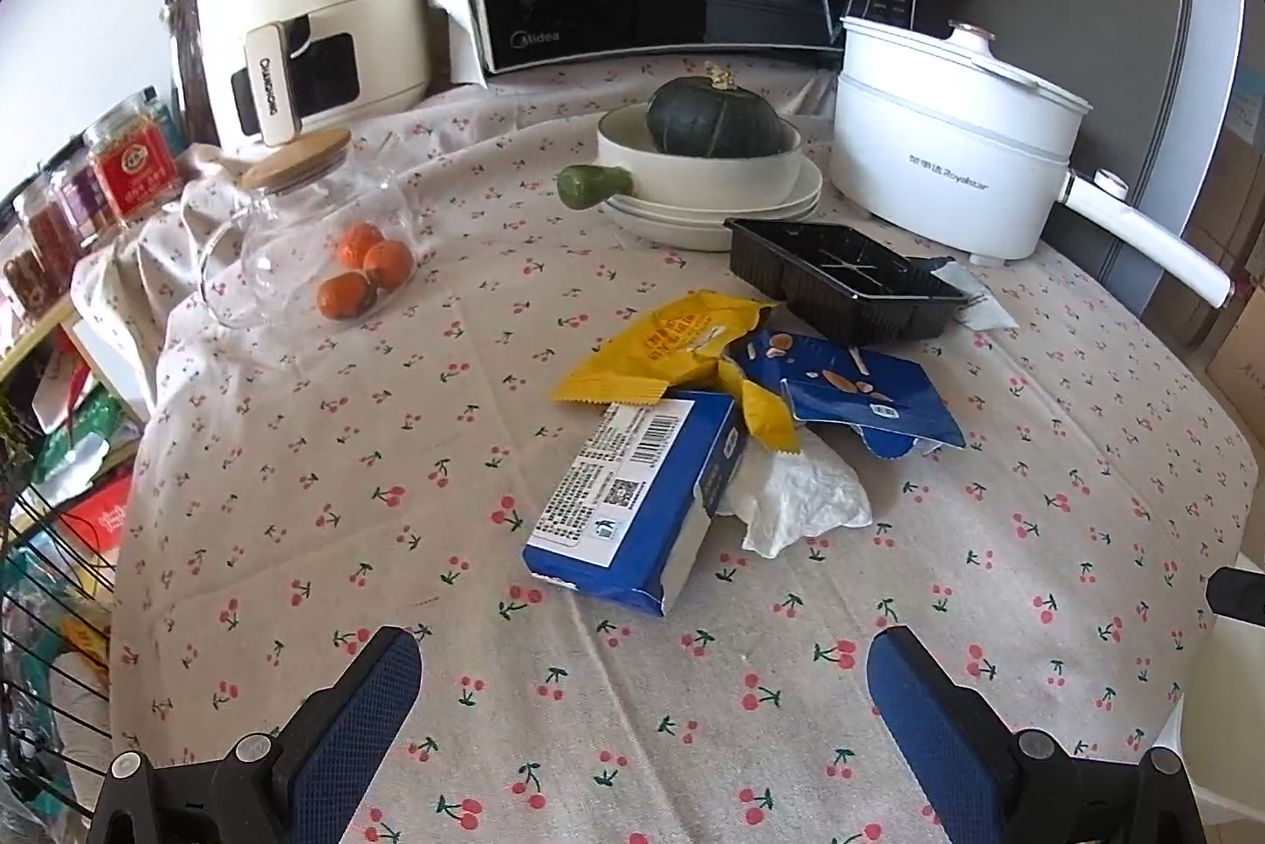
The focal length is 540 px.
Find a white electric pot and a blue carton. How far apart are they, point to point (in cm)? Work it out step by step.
White electric pot: pixel (952, 142), depth ≈ 29.3 cm
Blue carton: pixel (622, 529), depth ≈ 18.9 cm
Offset in the image plane ≈ 35.6 cm
Depth offset = 29.3 − 18.9 = 10.4 cm
Total distance = √(offset in the image plane² + depth offset²) = √(35.6² + 10.4²) = 37.1 cm
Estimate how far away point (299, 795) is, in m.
0.06
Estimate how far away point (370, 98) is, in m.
0.35
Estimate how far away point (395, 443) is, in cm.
25.7
